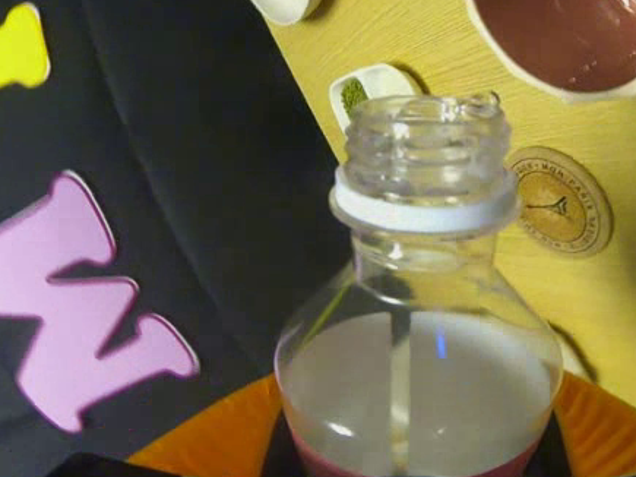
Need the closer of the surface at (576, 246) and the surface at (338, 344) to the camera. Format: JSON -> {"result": "surface at (338, 344)"}
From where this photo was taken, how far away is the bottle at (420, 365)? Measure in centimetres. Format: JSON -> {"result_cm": 8.4}
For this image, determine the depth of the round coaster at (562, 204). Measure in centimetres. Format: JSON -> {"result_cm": 29.6}
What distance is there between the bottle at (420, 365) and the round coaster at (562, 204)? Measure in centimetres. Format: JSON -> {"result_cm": 26.4}
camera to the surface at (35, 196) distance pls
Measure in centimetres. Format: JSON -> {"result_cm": 61.7}
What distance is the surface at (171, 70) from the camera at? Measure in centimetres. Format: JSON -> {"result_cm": 65.5}
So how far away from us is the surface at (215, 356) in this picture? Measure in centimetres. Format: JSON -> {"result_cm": 66.7}
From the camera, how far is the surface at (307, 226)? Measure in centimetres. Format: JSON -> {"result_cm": 69.2}
